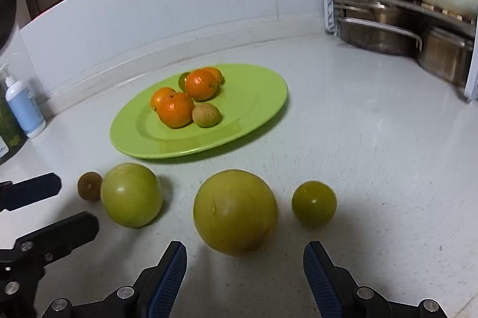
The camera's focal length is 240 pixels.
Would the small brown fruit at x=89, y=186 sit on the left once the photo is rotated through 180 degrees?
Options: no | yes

no

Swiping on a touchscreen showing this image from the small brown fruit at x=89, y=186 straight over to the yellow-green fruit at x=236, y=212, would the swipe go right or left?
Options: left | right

right

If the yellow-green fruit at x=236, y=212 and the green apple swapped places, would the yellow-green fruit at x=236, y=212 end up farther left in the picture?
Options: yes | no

yes

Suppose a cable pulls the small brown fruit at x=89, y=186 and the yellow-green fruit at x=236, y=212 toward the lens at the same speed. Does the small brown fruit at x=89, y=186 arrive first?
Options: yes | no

no

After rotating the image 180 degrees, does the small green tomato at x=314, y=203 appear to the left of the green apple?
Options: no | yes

yes

